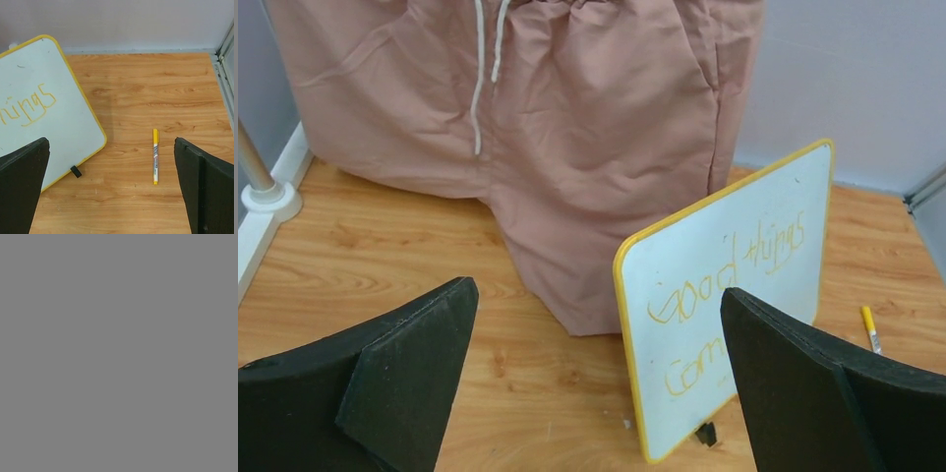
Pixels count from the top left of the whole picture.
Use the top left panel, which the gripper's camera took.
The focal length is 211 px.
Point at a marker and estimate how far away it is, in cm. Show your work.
Location: (155, 155)
Opposite edges: (155, 128), (155, 184)
Size in the image = 184 - 128 = 56 px
Real size ≈ 14.0 cm
Depth = focal length * real size / size in the image = 211 * 14.0 / 56 = 52.8 cm
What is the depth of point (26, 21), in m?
0.613
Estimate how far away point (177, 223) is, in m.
0.448
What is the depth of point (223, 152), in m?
0.525
